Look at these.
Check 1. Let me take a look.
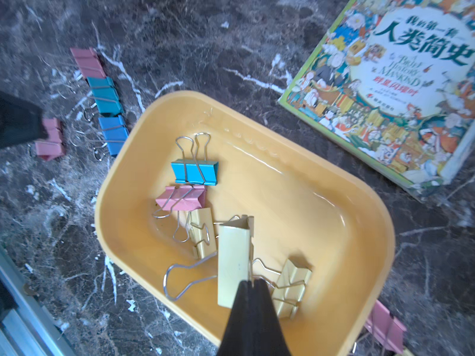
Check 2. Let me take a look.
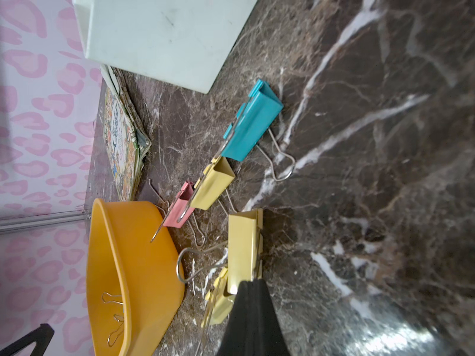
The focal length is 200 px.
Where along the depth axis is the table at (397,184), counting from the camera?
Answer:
about 3.4 in
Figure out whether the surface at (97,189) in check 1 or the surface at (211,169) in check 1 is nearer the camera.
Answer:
the surface at (211,169) in check 1
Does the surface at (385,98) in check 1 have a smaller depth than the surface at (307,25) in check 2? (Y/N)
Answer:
N
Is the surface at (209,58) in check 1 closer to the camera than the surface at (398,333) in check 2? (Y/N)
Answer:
N
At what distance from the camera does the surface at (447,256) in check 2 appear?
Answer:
about 3.0 in
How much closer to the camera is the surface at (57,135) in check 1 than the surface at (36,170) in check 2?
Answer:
13.5 in
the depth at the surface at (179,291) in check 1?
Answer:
about 7.3 in
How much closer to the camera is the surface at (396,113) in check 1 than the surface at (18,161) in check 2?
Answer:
15.2 in
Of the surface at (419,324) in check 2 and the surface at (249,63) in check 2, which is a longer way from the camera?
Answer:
the surface at (249,63) in check 2
